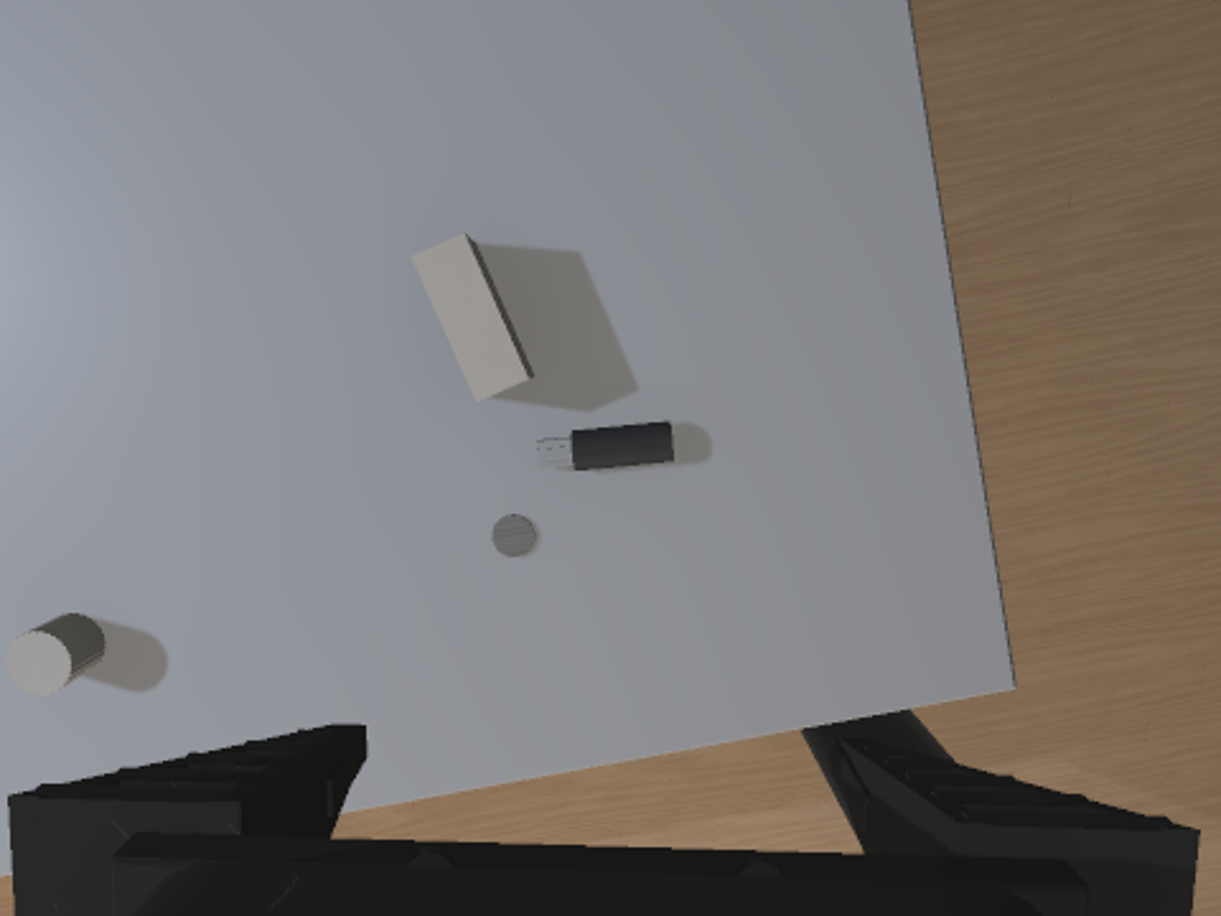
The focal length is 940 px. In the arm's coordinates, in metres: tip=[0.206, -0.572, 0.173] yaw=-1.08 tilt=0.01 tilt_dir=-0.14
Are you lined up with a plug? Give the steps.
Plug: at (609, 446)
Going straight down, the gripper lands at: (599, 502)
Gap right in the picture ≈ 0.004 m
Gap up in the picture ≈ 0.025 m
Picture right, in the arm's axes = (cos(yaw), sin(yaw)) = (cos(-1.08), sin(-1.08)) = (0.471, -0.882)
Picture up, in the arm's axes = (-sin(yaw), cos(yaw)) = (0.882, 0.471)
Move = gap right × picture right + gap up × picture up = 0.004 × (0.471, -0.882) + 0.025 × (0.882, 0.471) = (0.024, 0.008) m
Target = tip + move = (0.206, -0.572) + (0.024, 0.008) = (0.230, -0.564) m
Length of the move = √(0.024² + 0.008²) = 0.025 m
Lined up (within 0.02 m)? 0.025 ≥ 0.02, so no
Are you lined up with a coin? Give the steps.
Coin: at (512, 535)
Going straight down, the gripper lands at: (599, 502)
Gap right in the picture ≈ -0.036 m
Gap up in the picture ≈ -0.015 m
Picture right, in the arm's axes = (cos(yaw), sin(yaw)) = (cos(-1.08), sin(-1.08)) = (0.471, -0.882)
Picture up, in the arm's axes = (-sin(yaw), cos(yaw)) = (0.882, 0.471)
Move = gap right × picture right + gap up × picture up = -0.036 × (0.471, -0.882) + (-0.015) × (0.882, 0.471) = (-0.030, 0.025) m
Target = tip + move = (0.206, -0.572) + (-0.030, 0.025) = (0.176, -0.547) m
Length of the move = √((-0.030)² + 0.025²) = 0.039 m
Lined up (within 0.02 m)? 0.039 ≥ 0.02, so no
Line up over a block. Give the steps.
Block: at (474, 316)
Going straight down, the gripper lands at: (599, 502)
Gap right in the picture ≈ -0.048 m
Gap up in the picture ≈ 0.077 m
Picture right, in the arm's axes = (cos(yaw), sin(yaw)) = (cos(-1.08), sin(-1.08)) = (0.471, -0.882)
Picture up, in the arm's axes = (-sin(yaw), cos(yaw)) = (0.882, 0.471)
Move = gap right × picture right + gap up × picture up = -0.048 × (0.471, -0.882) + 0.077 × (0.882, 0.471) = (0.045, 0.079) m
Target = tip + move = (0.206, -0.572) + (0.045, 0.079) = (0.251, -0.493) m
Length of the move = √(0.045² + 0.079²) = 0.091 m
Lined up to begin with (within 0.02 m)? 0.091 ≥ 0.02, so no
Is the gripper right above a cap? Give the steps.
Cap: at (54, 655)
Going straight down, the gripper lands at: (599, 502)
Gap right in the picture ≈ -0.222 m
Gap up in the picture ≈ -0.064 m
Picture right, in the arm's axes = (cos(yaw), sin(yaw)) = (cos(-1.08), sin(-1.08)) = (0.471, -0.882)
Picture up, in the arm's axes = (-sin(yaw), cos(yaw)) = (0.882, 0.471)
Move = gap right × picture right + gap up × picture up = -0.222 × (0.471, -0.882) + (-0.064) × (0.882, 0.471) = (-0.161, 0.166) m
Target = tip + move = (0.206, -0.572) + (-0.161, 0.166) = (0.045, -0.406) m
Length of the move = √((-0.161)² + 0.166²) = 0.231 m
Lined up (within 0.02 m)? 0.231 ≥ 0.02, so no
